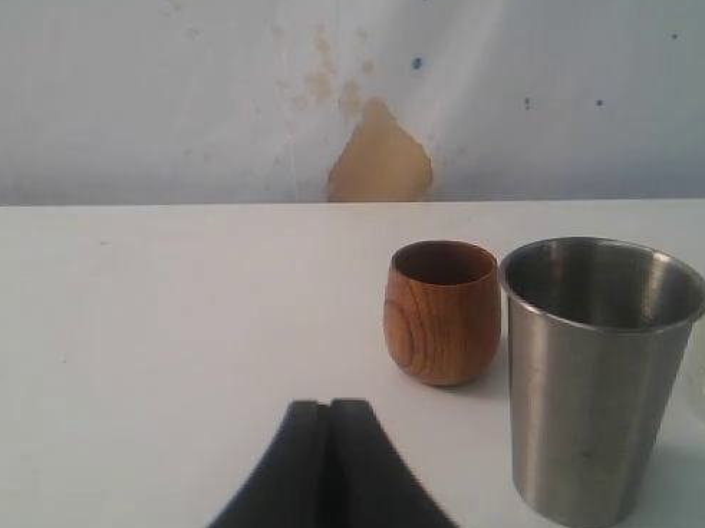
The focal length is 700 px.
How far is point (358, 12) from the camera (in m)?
0.67
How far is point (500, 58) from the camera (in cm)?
68.3
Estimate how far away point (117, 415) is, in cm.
42.9
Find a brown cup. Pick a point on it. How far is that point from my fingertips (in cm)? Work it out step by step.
Where the fingertips would meet: pixel (326, 439), depth ≈ 12.0 cm
Brown cup: pixel (441, 312), depth ≈ 40.6 cm
Ahead = object depth − fingertip depth = 40.6 − 12.0 = 28.6 cm
Right of the fingertips ≈ 7.0 cm
Down from the fingertips ≈ 0.3 cm
Straight-line distance = √(ahead² + right² + down²) = √(28.6² + 7.0² + 0.3²) = 29.4 cm
